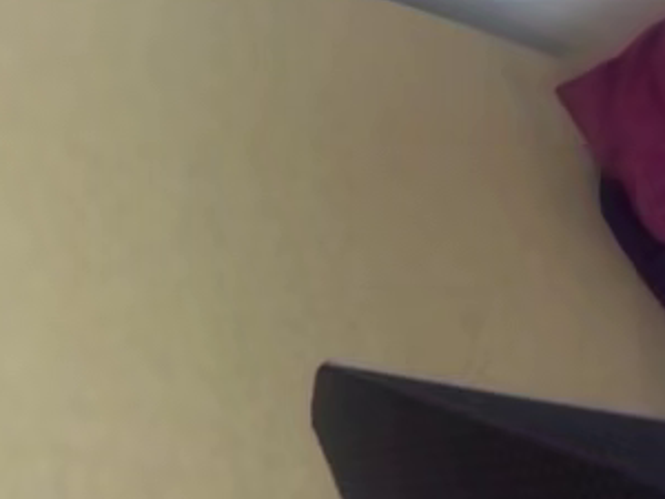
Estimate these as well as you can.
Of pixel 174,457 and pixel 338,273, is the latter farther from the camera? True or false? Answer: true
Okay, pixel 23,289 versus pixel 289,342: which one's closer to the camera? Answer: pixel 23,289
Range to pixel 247,185 (centimeters)? Answer: 40.0
